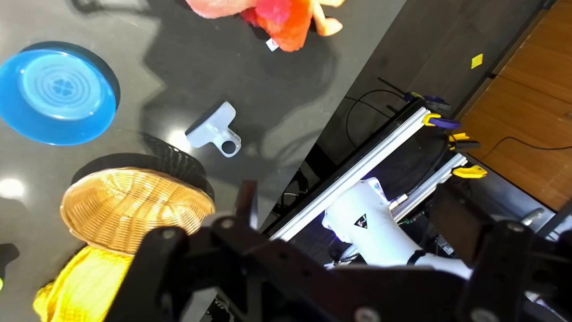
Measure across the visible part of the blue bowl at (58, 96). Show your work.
Physical size ≈ 12.6 cm
Edge pixels: (60, 41), (60, 146)
Apparent size = 146 − 41 = 105 px
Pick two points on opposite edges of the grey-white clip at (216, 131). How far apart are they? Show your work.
Physical size ≈ 7.9 cm
Edge pixels: (204, 114), (233, 156)
Apparent size = √((233 − 204)² + (156 − 114)²) = 51 px
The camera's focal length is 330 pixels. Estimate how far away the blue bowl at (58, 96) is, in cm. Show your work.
Distance = focal length × physical size / apparent size = 330 × 12.6 / 105 = 39.6 cm
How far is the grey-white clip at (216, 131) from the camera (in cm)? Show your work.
Distance = focal length × physical size / apparent size = 330 × 7.9 / 51 = 51.1 cm
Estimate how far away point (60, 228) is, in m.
0.527
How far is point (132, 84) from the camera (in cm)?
44.5
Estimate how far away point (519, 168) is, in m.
1.866
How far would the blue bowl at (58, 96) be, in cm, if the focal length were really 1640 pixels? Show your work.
Distance = focal length × physical size / apparent size = 1640 × 12.6 / 105 = 196.8 cm
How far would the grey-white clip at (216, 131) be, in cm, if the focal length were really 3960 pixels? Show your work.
Distance = focal length × physical size / apparent size = 3960 × 7.9 / 51 = 613.4 cm
